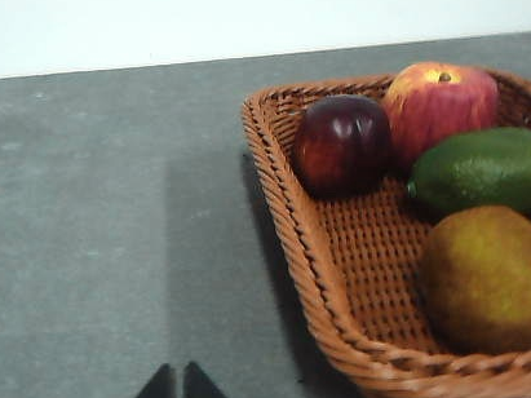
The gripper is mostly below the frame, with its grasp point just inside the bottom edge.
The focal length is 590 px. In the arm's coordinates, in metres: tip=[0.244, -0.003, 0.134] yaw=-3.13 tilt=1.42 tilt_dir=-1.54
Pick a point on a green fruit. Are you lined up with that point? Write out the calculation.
Green fruit: at (487, 171)
Spot straight below the gripper: below the image
Error right in the image ≈ 0.160 m
Error up in the image ≈ 0.204 m
Image right, in the arm's axes = (cos(yaw), sin(yaw)) = (cos(-3.13), sin(-3.13)) = (-1.000, -0.012)
Image up, in the arm's axes = (-sin(yaw), cos(yaw)) = (0.012, -1.000)
Move = error right * image right + error up * image up = 0.160 * (-1.000, -0.012) + 0.204 * (0.012, -1.000) = (-0.158, -0.206) m
Goal = tip + move = (0.244, -0.003) + (-0.158, -0.206) = (0.086, -0.209) m
Distance to move = sqrt((-0.158)^2 + (-0.206)^2) = 0.260 m
Lined up (within 0.02 m)? 0.260 >= 0.02, so no
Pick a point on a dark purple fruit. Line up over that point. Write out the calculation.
Dark purple fruit: at (343, 142)
Spot straight below the gripper: below the image
Error right in the image ≈ 0.094 m
Error up in the image ≈ 0.248 m
Image right, in the arm's axes = (cos(yaw), sin(yaw)) = (cos(-3.13), sin(-3.13)) = (-1.000, -0.012)
Image up, in the arm's axes = (-sin(yaw), cos(yaw)) = (0.012, -1.000)
Move = error right * image right + error up * image up = 0.094 * (-1.000, -0.012) + 0.248 * (0.012, -1.000) = (-0.091, -0.249) m
Goal = tip + move = (0.244, -0.003) + (-0.091, -0.249) = (0.153, -0.252) m
Distance to move = sqrt((-0.091)^2 + (-0.249)^2) = 0.265 m
Already lined up (within 0.02 m)? 0.265 >= 0.02, so no
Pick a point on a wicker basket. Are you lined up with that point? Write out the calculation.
Wicker basket: at (345, 318)
Spot straight below the gripper: below the image
Error right in the image ≈ 0.056 m
Error up in the image ≈ 0.082 m
Image right, in the arm's axes = (cos(yaw), sin(yaw)) = (cos(-3.13), sin(-3.13)) = (-1.000, -0.012)
Image up, in the arm's axes = (-sin(yaw), cos(yaw)) = (0.012, -1.000)
Move = error right * image right + error up * image up = 0.056 * (-1.000, -0.012) + 0.082 * (0.012, -1.000) = (-0.055, -0.083) m
Goal = tip + move = (0.244, -0.003) + (-0.055, -0.083) = (0.189, -0.086) m
Distance to move = sqrt((-0.055)^2 + (-0.083)^2) = 0.100 m
Lined up (within 0.02 m)? 0.100 >= 0.02, so no
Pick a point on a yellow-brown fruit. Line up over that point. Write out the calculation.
Yellow-brown fruit: at (498, 277)
Spot straight below the gripper: below the image
Error right in the image ≈ 0.126 m
Error up in the image ≈ 0.114 m
Image right, in the arm's axes = (cos(yaw), sin(yaw)) = (cos(-3.13), sin(-3.13)) = (-1.000, -0.012)
Image up, in the arm's axes = (-sin(yaw), cos(yaw)) = (0.012, -1.000)
Move = error right * image right + error up * image up = 0.126 * (-1.000, -0.012) + 0.114 * (0.012, -1.000) = (-0.125, -0.116) m
Goal = tip + move = (0.244, -0.003) + (-0.125, -0.116) = (0.119, -0.119) m
Distance to move = sqrt((-0.125)^2 + (-0.116)^2) = 0.171 m
Already lined up (within 0.02 m)? 0.171 >= 0.02, so no
